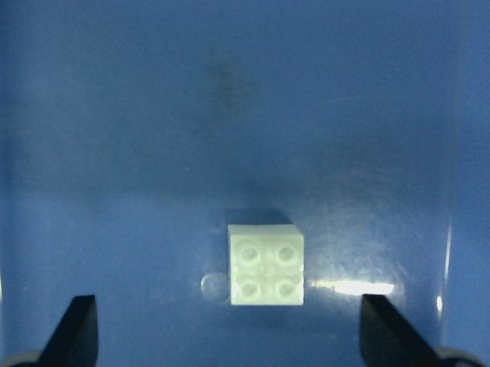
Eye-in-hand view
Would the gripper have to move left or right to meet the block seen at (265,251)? Right
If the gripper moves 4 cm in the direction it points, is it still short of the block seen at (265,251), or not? Yes
